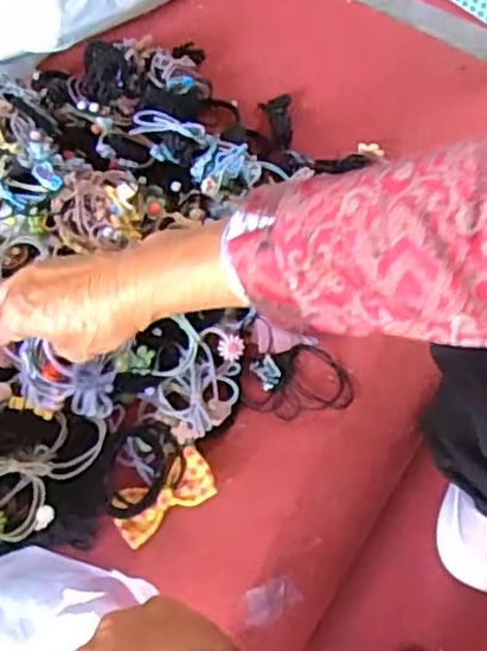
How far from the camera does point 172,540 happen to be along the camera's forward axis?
52.1 cm

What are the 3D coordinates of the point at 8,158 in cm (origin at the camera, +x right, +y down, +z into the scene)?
(-19.4, -13.8, 58.9)

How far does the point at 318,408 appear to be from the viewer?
572 millimetres

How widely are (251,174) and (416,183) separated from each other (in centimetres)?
33.1

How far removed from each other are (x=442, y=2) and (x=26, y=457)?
2.261 feet

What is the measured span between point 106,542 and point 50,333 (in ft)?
0.534

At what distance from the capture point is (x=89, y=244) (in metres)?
0.565

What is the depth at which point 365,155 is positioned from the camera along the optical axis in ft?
2.248

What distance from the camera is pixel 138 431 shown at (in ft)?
1.782

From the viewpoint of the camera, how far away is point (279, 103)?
0.712 metres

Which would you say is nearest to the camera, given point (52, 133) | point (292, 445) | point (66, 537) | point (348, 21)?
point (66, 537)

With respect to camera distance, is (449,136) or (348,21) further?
(348,21)

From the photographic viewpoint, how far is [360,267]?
327 mm

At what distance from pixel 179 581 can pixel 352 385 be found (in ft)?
0.636

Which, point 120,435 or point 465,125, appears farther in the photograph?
point 465,125

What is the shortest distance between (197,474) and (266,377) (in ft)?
0.307

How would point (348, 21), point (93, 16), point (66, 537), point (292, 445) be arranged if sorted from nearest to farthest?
point (66, 537) < point (292, 445) < point (93, 16) < point (348, 21)

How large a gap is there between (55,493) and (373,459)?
0.237 meters

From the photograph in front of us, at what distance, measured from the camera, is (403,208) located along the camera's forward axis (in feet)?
1.011

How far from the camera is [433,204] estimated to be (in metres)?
0.299

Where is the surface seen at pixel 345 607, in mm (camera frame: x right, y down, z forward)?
(91, 249, 677)

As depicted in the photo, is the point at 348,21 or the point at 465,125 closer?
the point at 465,125

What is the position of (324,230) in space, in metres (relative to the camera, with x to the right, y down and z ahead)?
(0.038, -0.045, 0.335)
